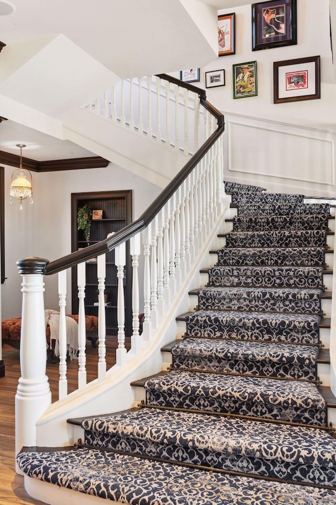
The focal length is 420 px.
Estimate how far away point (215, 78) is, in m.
6.199
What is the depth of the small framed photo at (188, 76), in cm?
637.9
